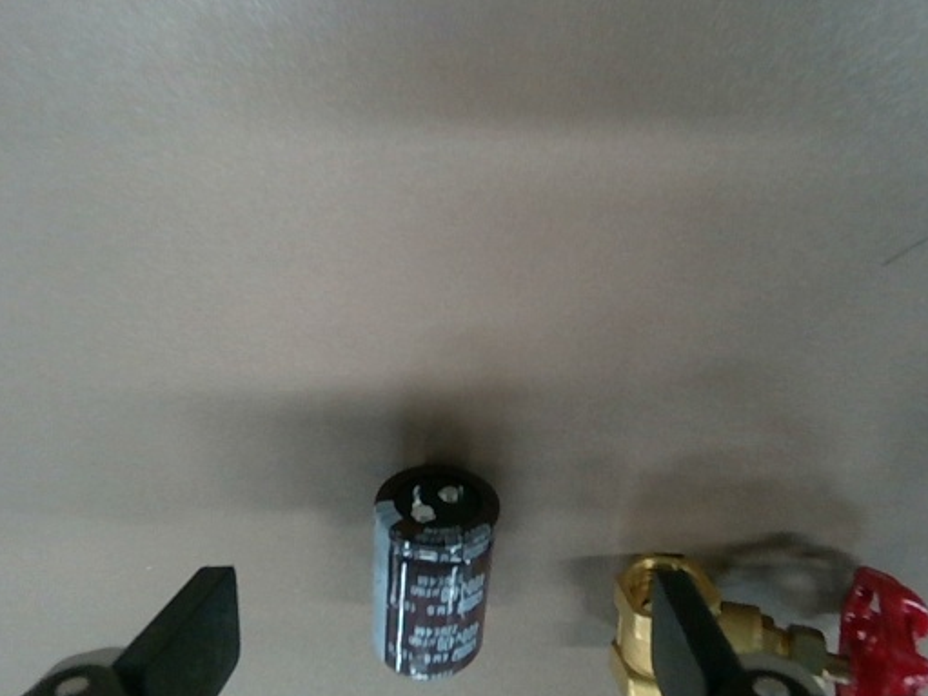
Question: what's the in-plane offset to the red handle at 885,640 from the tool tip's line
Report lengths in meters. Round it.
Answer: 0.10 to the right / 0.01 down

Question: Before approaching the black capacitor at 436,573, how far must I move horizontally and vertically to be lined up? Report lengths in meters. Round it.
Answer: 0.00 to the left / 0.01 up

